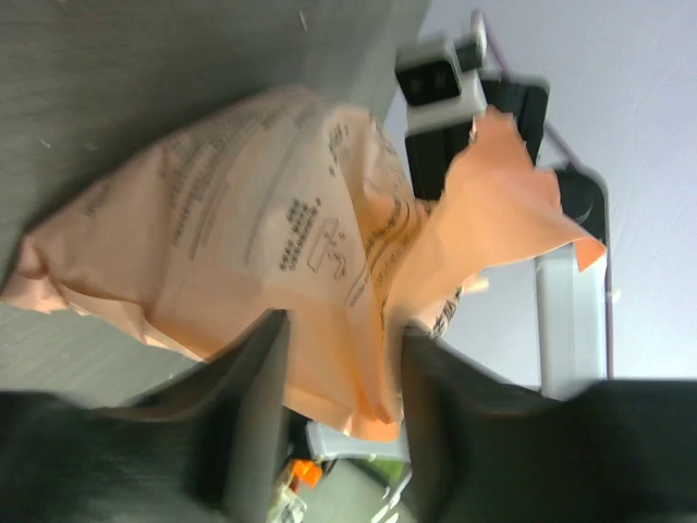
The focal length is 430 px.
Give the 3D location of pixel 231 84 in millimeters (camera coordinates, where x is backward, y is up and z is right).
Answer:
(-261, 110, -73)

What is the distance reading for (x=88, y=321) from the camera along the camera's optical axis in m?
0.267

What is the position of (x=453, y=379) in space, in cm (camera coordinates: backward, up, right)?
(-8.7, -2.4, 2.1)

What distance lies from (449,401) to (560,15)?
0.531 m

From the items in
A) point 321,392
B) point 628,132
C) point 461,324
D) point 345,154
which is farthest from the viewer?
point 461,324

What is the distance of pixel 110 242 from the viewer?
19.7 cm

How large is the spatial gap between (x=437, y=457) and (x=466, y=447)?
0.079ft

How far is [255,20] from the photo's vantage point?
0.249 m

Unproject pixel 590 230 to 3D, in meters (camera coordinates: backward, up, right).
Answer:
(-0.353, 0.028, 0.201)

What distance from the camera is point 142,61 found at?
19.8 centimetres

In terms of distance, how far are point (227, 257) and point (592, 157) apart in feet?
1.666

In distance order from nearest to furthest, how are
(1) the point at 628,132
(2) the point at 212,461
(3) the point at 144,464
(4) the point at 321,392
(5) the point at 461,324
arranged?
(3) the point at 144,464
(2) the point at 212,461
(4) the point at 321,392
(1) the point at 628,132
(5) the point at 461,324

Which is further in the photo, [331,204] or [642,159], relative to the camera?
[642,159]

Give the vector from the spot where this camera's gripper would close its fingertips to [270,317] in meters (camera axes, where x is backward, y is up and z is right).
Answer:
(0.012, 0.001, -0.022)

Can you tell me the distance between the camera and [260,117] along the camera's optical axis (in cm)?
18.9

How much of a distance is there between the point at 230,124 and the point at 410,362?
13.4cm

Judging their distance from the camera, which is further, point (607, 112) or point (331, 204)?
point (607, 112)

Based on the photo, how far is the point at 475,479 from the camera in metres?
0.070

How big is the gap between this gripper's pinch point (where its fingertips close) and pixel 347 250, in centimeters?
3.5

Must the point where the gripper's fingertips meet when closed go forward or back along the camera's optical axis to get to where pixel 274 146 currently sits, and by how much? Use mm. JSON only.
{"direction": "forward", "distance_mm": 29}

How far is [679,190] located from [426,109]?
37.5 cm

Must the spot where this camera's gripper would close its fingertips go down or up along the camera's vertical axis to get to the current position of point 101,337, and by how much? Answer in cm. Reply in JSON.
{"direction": "down", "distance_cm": 3.1}

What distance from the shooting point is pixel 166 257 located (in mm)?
192

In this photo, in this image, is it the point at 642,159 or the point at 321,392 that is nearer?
the point at 321,392

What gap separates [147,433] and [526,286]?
2.213ft

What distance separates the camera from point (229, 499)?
0.087 metres

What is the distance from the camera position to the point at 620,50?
0.460m
